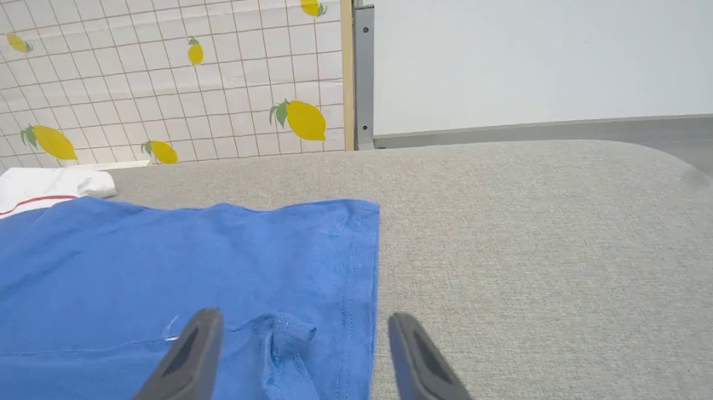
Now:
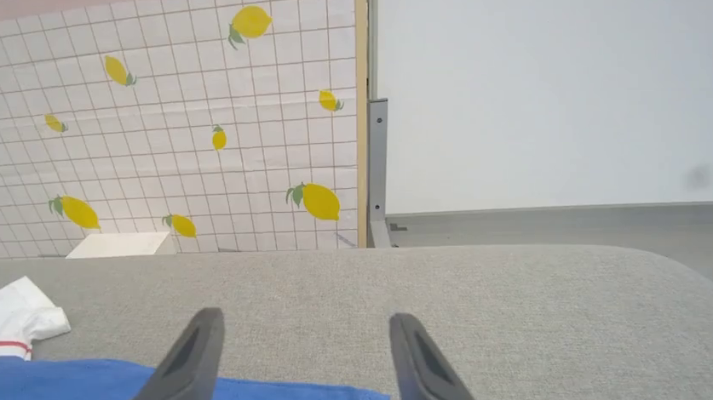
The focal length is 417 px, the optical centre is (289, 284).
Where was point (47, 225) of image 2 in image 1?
[21, 158]
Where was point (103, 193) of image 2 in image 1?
[77, 120]
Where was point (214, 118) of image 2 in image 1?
[188, 30]
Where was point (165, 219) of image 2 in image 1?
[144, 146]
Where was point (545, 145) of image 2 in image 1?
[538, 54]
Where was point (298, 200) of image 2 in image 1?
[282, 119]
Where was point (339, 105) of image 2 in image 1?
[322, 9]
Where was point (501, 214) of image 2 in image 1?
[491, 133]
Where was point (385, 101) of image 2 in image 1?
[371, 8]
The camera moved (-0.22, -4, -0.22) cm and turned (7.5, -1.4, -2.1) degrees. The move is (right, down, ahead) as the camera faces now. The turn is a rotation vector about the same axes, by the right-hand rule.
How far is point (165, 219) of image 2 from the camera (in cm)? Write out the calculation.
In image 1: (144, 146)
Lens distortion: small
With the camera's turn undone = (144, 146) rotated by (-7.5, 1.4, 2.1) degrees = (164, 200)
Shift in y = 200 - 219 = -19 px
Pixels from centre = 200 - 284 = -84 px
Depth = (focal length * move down - pixels from centre * move ahead) / shift = (417 * (-4) - (-84) * (-0.22)) / (-19) = (-1668 - 18.48) / (-19) = -1686.48 / (-19) = 88.8 cm
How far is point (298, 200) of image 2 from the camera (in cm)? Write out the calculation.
In image 1: (282, 119)
Lens distortion: small
With the camera's turn undone = (282, 119) rotated by (-7.5, 1.4, 2.1) degrees = (297, 179)
Shift in y = 179 - 200 = -21 px
Pixels from centre = 179 - 284 = -105 px
Depth = (focal length * move down - pixels from centre * move ahead) / shift = (417 * (-4) - (-105) * (-0.22)) / (-21) = (-1668 - 23.1) / (-21) = -1691.1 / (-21) = 80.5 cm
